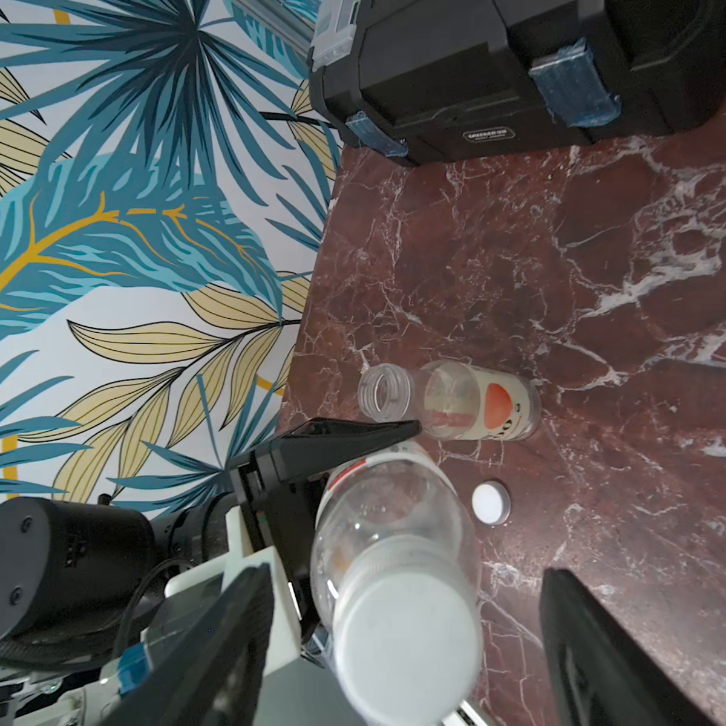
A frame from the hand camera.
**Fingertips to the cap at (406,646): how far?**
1.7 centimetres

